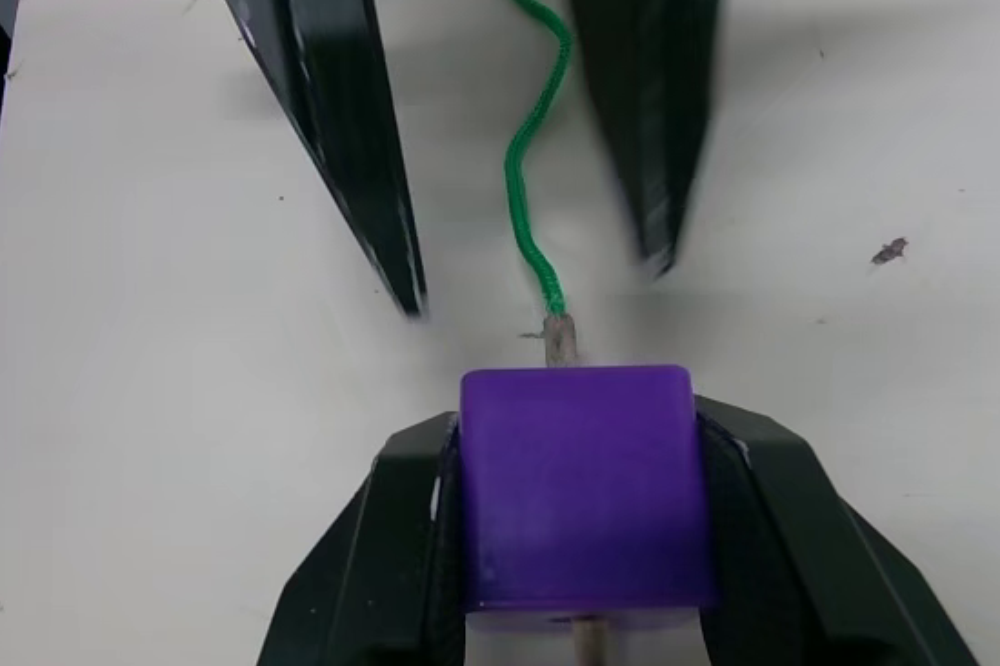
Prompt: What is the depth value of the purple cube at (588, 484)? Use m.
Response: 0.079

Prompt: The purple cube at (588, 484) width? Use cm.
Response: 2.7

